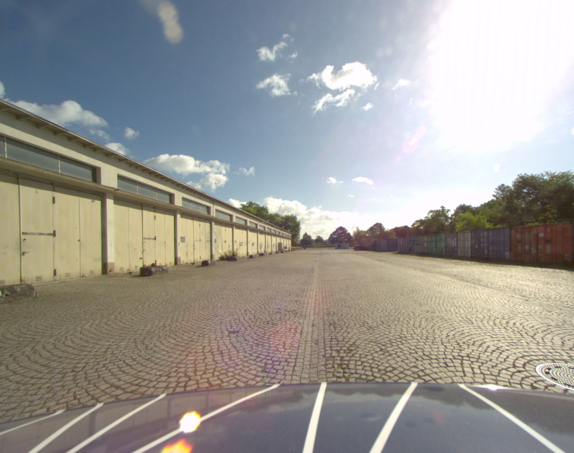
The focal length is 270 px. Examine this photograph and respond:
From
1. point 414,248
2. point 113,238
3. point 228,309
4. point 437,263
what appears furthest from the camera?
point 414,248

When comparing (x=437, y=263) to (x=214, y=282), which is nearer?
(x=214, y=282)

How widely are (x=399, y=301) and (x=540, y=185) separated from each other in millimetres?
47562

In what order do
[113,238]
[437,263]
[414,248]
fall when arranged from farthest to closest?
[414,248], [437,263], [113,238]

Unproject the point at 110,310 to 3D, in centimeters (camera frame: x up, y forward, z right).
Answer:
(-206, 694, -415)

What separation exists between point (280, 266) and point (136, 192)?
31.8ft

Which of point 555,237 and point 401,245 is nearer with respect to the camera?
point 555,237

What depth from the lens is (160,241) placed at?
1770cm

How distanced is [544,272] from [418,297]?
9739 millimetres

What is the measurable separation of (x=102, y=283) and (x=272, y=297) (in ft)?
24.8

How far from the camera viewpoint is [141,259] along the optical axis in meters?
15.9

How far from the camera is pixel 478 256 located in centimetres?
2160

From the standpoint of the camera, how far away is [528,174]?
3978cm

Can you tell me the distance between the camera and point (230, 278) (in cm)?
1273

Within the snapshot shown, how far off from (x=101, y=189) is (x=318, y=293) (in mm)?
10413

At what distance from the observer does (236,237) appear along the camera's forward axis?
3230 cm

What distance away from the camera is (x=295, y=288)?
9839mm

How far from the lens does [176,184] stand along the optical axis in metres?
19.0

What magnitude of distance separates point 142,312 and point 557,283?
1360cm

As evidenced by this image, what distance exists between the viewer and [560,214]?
33891 mm

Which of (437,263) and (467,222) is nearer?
(437,263)

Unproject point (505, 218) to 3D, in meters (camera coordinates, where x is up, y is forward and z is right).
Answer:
(1.52, 44.75, 40.80)

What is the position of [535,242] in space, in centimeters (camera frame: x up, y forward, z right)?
(-103, 1546, 1640)
